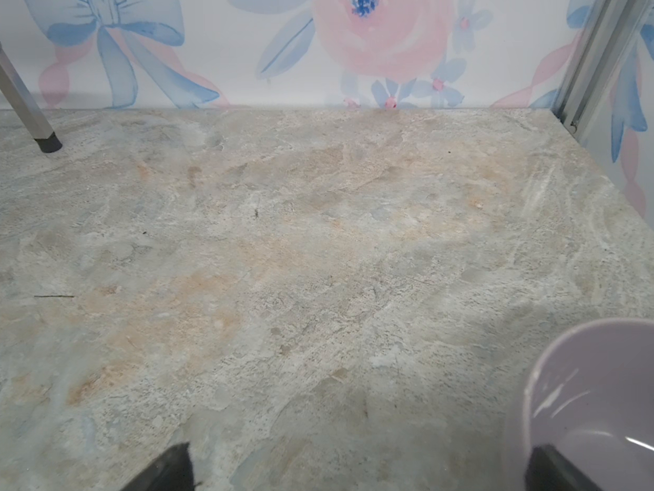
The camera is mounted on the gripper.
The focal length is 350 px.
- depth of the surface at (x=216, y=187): 30.4 cm
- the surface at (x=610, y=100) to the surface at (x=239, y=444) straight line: 47.5 cm
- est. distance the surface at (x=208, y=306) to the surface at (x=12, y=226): 17.1 cm
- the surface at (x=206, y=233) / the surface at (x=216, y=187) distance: 5.1 cm
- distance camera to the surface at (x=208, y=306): 22.4 cm
